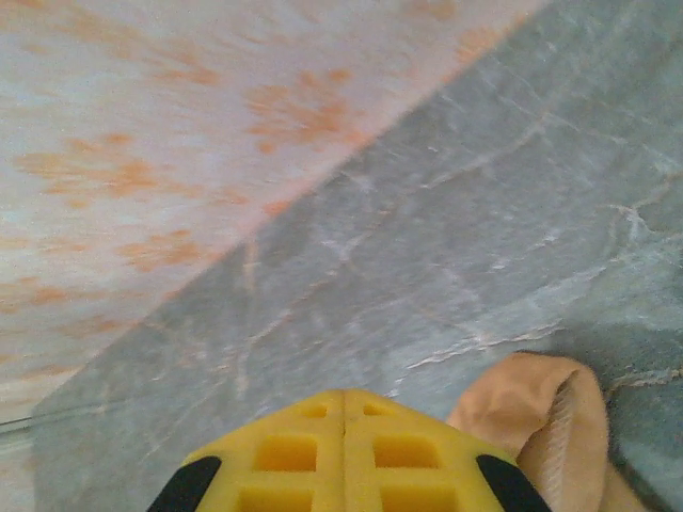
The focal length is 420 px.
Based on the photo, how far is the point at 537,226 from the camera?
15.4cm

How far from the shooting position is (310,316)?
0.23 metres

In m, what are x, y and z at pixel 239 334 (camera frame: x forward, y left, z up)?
(0.270, 0.069, -0.053)

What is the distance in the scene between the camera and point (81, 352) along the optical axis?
408 mm

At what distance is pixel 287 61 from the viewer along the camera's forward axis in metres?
0.16

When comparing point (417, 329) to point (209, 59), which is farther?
point (417, 329)

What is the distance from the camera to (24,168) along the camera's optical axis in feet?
0.55

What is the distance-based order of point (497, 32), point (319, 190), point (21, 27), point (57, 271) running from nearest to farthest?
point (21, 27) → point (497, 32) → point (319, 190) → point (57, 271)

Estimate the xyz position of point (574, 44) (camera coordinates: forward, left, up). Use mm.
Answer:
(148, -82, 75)

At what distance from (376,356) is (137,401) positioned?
0.27 m

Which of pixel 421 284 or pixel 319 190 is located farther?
pixel 319 190

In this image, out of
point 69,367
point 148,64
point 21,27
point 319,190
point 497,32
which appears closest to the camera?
point 21,27

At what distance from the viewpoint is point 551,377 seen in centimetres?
13.5

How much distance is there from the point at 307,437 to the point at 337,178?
0.17m

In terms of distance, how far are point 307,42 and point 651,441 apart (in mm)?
178

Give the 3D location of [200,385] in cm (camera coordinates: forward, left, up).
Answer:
(29.8, 10.4, -9.5)

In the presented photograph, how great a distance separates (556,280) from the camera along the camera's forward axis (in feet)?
0.49

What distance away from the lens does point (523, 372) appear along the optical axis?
14.5cm

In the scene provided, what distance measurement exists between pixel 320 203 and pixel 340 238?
0.082 ft

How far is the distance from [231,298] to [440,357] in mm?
154

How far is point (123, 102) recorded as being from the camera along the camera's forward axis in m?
0.15

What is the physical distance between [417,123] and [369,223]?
52 mm

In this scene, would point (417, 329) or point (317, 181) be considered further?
point (317, 181)
